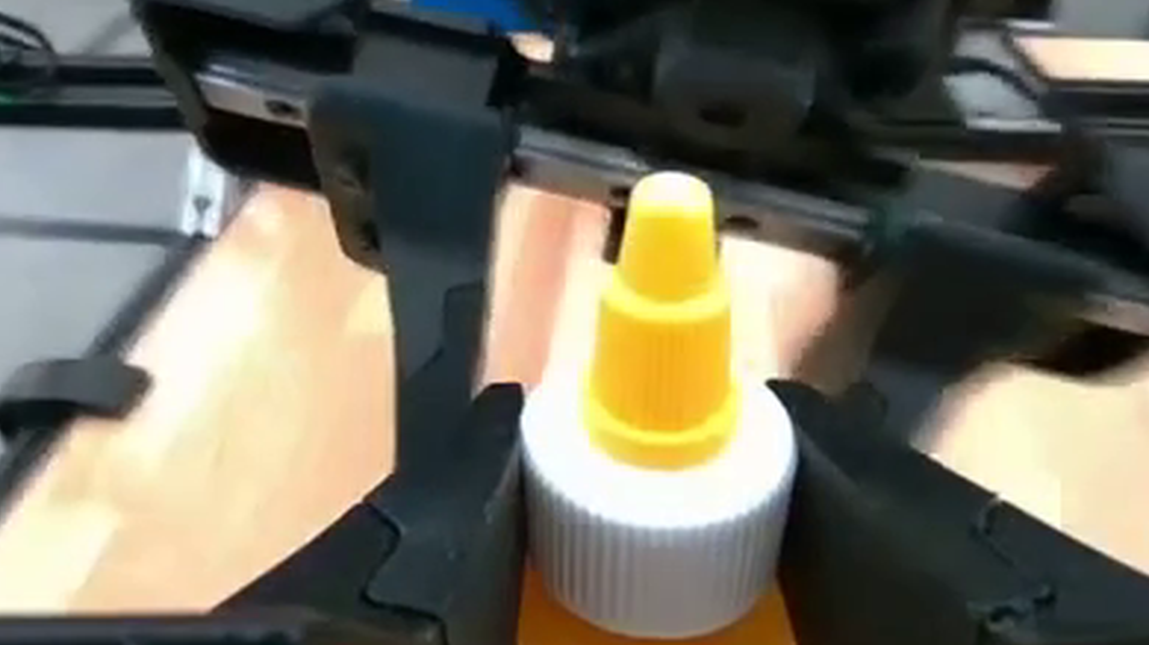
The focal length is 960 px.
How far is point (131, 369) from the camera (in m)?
0.390
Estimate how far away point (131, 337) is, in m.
0.418
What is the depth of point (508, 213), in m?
0.492
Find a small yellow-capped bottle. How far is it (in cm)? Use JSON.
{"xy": [649, 472], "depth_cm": 8.3}
